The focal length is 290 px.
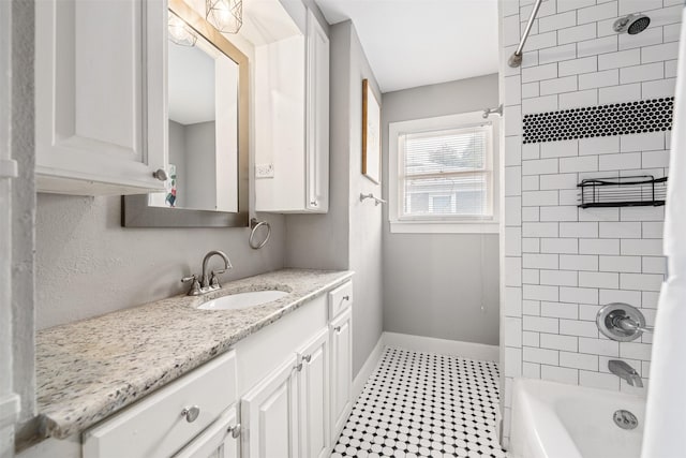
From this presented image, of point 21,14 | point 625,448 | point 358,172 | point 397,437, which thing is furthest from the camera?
point 358,172

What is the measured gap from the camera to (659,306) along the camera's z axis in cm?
40

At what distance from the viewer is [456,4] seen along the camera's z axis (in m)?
1.79

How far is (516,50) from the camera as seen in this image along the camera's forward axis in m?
1.46

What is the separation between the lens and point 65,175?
0.59 m

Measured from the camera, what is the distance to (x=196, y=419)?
25.8 inches

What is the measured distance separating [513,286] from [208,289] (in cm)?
147

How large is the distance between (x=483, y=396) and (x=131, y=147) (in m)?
2.42

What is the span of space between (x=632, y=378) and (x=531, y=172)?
3.07ft

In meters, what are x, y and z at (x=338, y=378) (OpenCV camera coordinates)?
(-0.03, 0.80, 1.56)

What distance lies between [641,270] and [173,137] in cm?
212

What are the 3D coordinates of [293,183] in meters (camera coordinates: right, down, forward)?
(-0.28, -0.25, 1.63)

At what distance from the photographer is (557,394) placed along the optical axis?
1.30 metres

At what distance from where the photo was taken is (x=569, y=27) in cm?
138

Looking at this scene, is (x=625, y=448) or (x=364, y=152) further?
(x=364, y=152)

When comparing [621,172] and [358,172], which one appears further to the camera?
[358,172]

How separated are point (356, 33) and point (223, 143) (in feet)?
4.25

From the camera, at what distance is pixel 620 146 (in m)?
1.31

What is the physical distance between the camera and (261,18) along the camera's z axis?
1.50 m

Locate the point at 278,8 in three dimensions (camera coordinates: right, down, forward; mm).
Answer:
(-316, -1077, 1424)

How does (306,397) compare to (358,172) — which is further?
(358,172)

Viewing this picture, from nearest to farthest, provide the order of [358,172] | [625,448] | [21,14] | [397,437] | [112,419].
1. [21,14]
2. [112,419]
3. [625,448]
4. [397,437]
5. [358,172]

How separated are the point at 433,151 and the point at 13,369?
2853 millimetres
